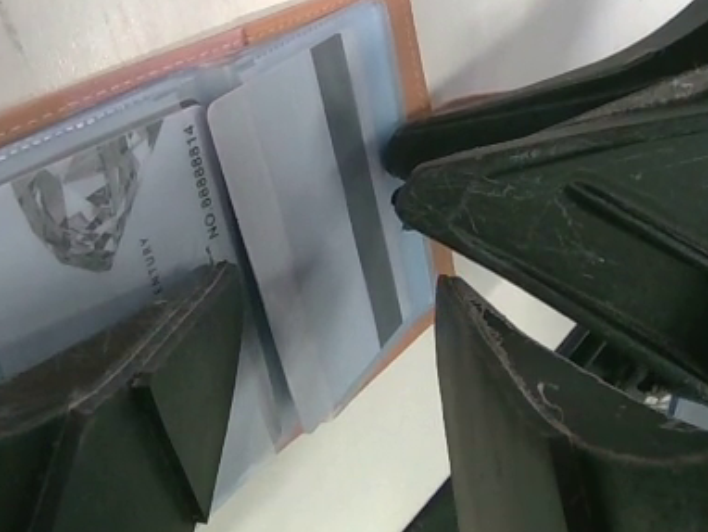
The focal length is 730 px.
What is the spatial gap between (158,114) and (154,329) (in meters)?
0.05

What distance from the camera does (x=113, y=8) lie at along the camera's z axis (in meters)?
0.13

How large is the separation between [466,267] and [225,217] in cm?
11.1

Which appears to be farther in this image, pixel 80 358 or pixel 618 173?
pixel 618 173

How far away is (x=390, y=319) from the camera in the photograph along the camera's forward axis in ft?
0.67

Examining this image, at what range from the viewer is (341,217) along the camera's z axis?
177 mm

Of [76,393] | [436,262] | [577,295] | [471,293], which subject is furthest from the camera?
[436,262]

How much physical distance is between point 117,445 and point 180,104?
0.247 feet

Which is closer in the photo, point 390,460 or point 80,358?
point 80,358

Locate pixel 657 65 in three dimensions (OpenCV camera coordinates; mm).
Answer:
(76, -50, 174)

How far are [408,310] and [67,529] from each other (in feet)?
0.48

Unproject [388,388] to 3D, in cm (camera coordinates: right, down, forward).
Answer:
(1.0, 3.6, 22.3)

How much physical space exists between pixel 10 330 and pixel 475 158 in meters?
0.09

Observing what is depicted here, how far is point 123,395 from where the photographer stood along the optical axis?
0.08m

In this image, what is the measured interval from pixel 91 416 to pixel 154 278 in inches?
2.64

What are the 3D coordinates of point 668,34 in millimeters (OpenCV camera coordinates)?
(81, -60, 178)

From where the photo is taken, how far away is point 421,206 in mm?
145

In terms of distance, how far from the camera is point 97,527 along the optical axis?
76 mm

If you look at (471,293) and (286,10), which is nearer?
(471,293)

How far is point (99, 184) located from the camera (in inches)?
4.95

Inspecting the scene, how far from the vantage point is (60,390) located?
0.08m

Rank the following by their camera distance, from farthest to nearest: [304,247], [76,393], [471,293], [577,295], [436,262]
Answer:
[436,262]
[304,247]
[577,295]
[471,293]
[76,393]

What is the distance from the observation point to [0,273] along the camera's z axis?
0.12 meters
